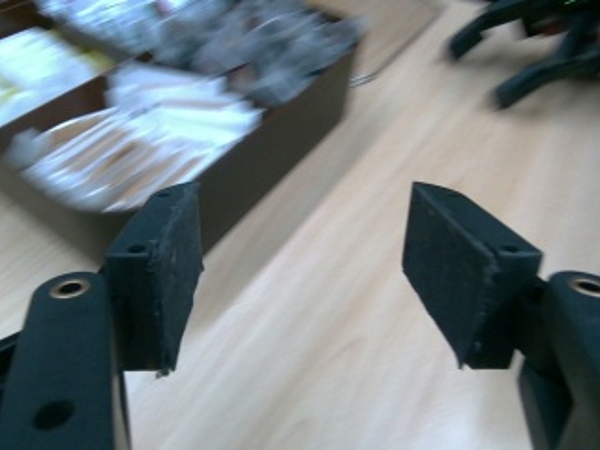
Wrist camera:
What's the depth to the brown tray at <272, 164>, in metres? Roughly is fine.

~0.26 metres.

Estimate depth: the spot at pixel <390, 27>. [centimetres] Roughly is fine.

~45 centimetres.

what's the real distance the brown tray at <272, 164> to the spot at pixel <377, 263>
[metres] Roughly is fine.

~0.09 metres.

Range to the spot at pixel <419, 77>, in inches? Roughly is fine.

~15 inches.

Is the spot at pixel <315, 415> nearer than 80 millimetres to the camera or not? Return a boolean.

False

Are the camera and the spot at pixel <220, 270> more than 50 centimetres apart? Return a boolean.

False

